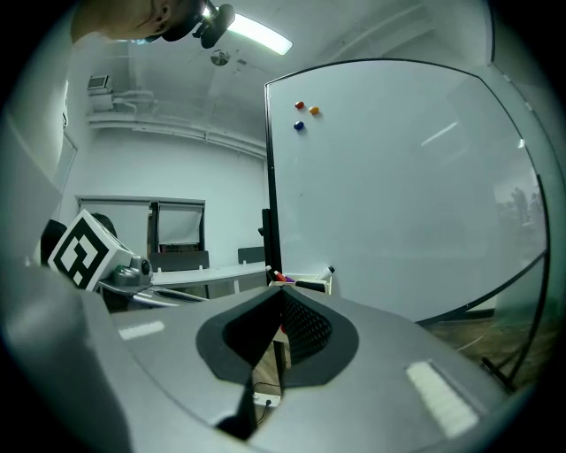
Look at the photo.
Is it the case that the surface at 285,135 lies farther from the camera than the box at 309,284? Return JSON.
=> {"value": true}
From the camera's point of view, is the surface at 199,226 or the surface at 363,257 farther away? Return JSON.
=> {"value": "surface at 199,226"}
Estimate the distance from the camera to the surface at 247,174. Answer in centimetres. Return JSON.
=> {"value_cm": 241.4}
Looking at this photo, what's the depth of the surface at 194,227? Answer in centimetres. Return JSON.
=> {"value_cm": 198.1}
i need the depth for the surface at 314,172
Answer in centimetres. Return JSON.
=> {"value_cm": 31.0}
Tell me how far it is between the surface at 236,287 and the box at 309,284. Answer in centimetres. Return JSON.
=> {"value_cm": 144.8}
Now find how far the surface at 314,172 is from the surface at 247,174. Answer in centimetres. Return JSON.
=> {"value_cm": 236.1}
